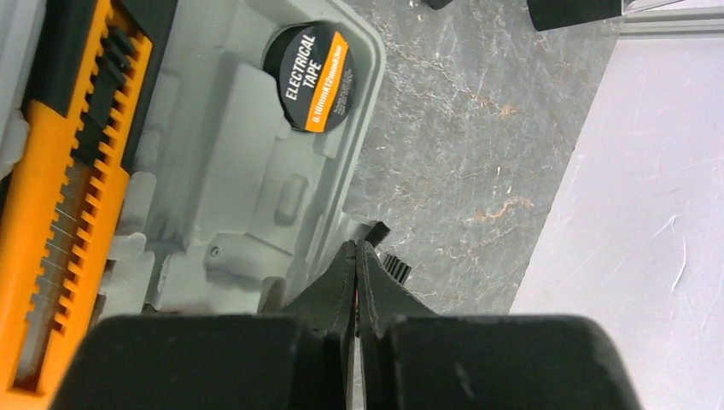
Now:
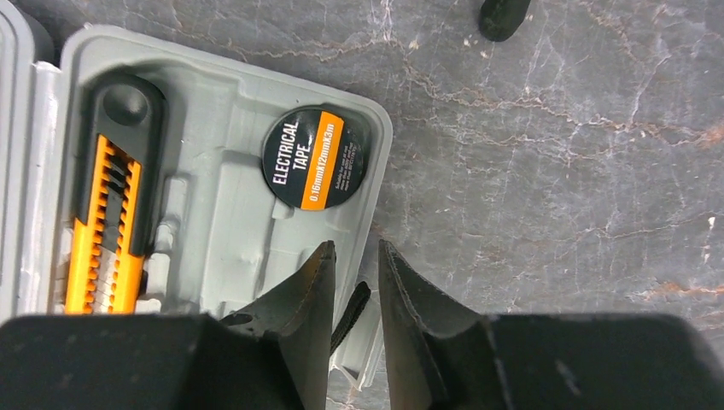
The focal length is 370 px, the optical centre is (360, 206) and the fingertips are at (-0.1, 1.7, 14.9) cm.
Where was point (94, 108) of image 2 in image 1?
out of view
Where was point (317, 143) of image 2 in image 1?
[327, 62]
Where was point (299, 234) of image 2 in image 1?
[291, 158]
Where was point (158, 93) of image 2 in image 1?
out of view
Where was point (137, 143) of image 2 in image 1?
[152, 11]
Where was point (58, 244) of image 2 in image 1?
[4, 146]
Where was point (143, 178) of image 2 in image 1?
[153, 63]
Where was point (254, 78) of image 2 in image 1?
out of view
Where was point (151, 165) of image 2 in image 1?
[163, 48]
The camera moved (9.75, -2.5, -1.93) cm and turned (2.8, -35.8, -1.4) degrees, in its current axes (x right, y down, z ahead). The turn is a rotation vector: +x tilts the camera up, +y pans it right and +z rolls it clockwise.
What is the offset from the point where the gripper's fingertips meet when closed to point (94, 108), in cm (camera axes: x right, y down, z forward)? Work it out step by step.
Match in image 1: out of view, so can't triangulate
Estimated depth ≈ 13.1 cm
Right of the camera = (x - centre x) * depth / focal length = (94 - 360) * 13.1 / 370 = -9.4 cm
Down from the camera = (y - centre y) * depth / focal length = (108 - 206) * 13.1 / 370 = -3.5 cm
From the fingertips = (right, down, depth) - fingertips = (-9.4, -3.5, 13.1) - (-0.1, 1.7, 14.9) = (-9.3, -5.2, -1.8) cm
Would the fingertips close on that exact spot? no
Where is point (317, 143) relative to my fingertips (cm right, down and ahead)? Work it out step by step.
Match in image 1: (327, 62)
Lens distortion: small
Corrected for the turn = (327, 62) rotated by (-2.8, 35.8, 1.4) degrees = (582, 64)
Disparity in x = 582 - 317 = 265 px
Pixels from centre = 582 - 360 = 222 px
Depth = (focal length * move right - pixels from centre * move ahead) / disparity = (370 * 9.75 - 222 * (-1.93)) / 265 = (3607.5 - (-428.46)) / 265 = 4035.96 / 265 = 15.2 cm
Right of the camera = (x - centre x) * depth / focal length = (317 - 360) * 15.2 / 370 = -1.8 cm
Down from the camera = (y - centre y) * depth / focal length = (143 - 206) * 15.2 / 370 = -2.6 cm
From the fingertips = (right, down, depth) - fingertips = (-1.8, -2.6, 15.2) - (-0.1, 1.7, 14.9) = (-1.7, -4.3, 0.3) cm
Would the fingertips close on that exact spot? no
